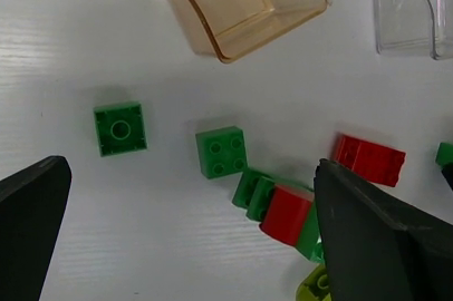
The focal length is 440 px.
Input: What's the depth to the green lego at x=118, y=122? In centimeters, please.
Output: 29.1
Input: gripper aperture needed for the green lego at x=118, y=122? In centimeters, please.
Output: 3.0
